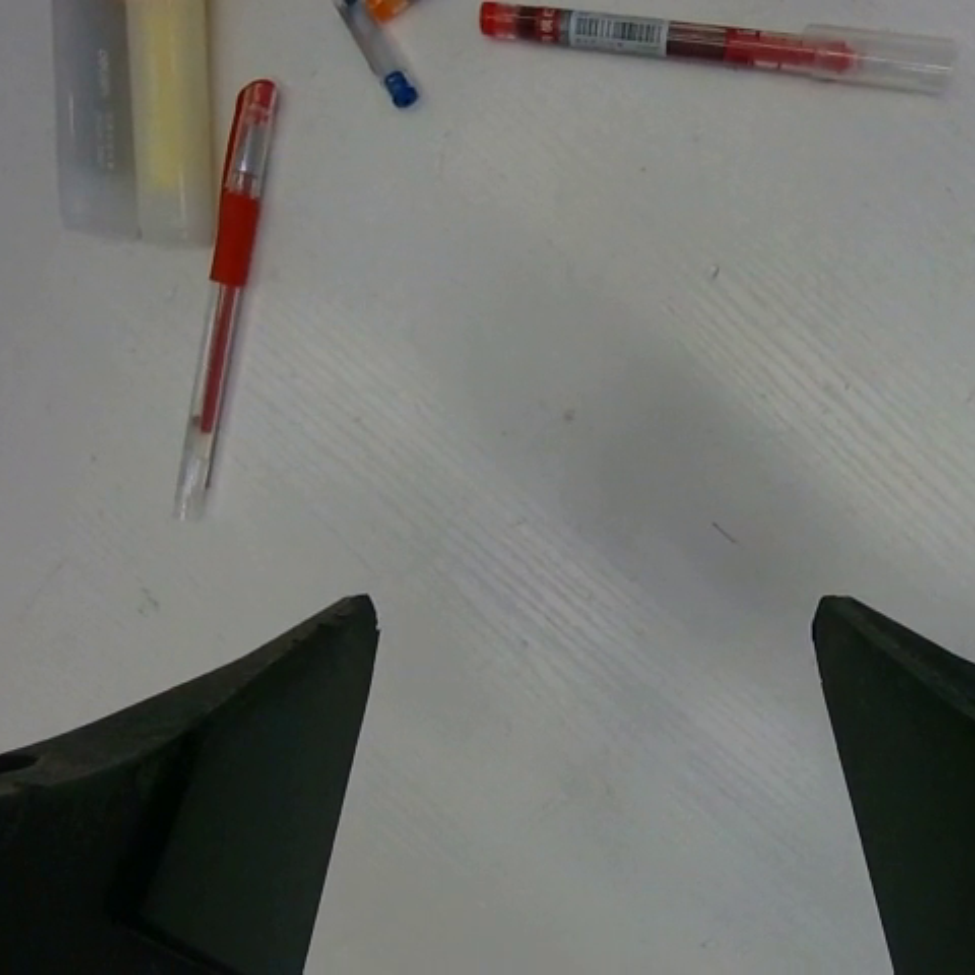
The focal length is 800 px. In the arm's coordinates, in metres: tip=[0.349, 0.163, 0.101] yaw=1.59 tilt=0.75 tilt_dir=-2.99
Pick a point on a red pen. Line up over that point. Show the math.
Red pen: at (256, 102)
Spot straight below the gripper: (639, 531)
Offset right in the picture ~ -0.122 m
Offset up in the picture ~ 0.139 m
Picture right, in the arm's axes = (cos(yaw), sin(yaw)) = (cos(1.59), sin(1.59)) = (-0.019, 1.000)
Picture up, in the arm's axes = (-sin(yaw), cos(yaw)) = (-1.000, -0.019)
Move = offset right * picture right + offset up * picture up = -0.122 * (-0.019, 1.000) + 0.139 * (-1.000, -0.019) = (-0.137, -0.125) m
Goal = tip + move = (0.349, 0.163) + (-0.137, -0.125) = (0.212, 0.038) m
Length of the move = sqrt((-0.137)**2 + (-0.125)**2) = 0.185 m
Lined up before the move (within 0.02 m)? 0.185 >= 0.02, so no
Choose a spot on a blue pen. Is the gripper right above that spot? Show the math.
Blue pen: at (370, 39)
Spot straight below the gripper: (639, 531)
Offset right in the picture ~ -0.084 m
Offset up in the picture ~ 0.156 m
Picture right, in the arm's axes = (cos(yaw), sin(yaw)) = (cos(1.59), sin(1.59)) = (-0.019, 1.000)
Picture up, in the arm's axes = (-sin(yaw), cos(yaw)) = (-1.000, -0.019)
Move = offset right * picture right + offset up * picture up = -0.084 * (-0.019, 1.000) + 0.156 * (-1.000, -0.019) = (-0.154, -0.087) m
Goal = tip + move = (0.349, 0.163) + (-0.154, -0.087) = (0.195, 0.076) m
Length of the move = sqrt((-0.154)**2 + (-0.087)**2) = 0.177 m
Lined up (within 0.02 m)? 0.177 >= 0.02, so no
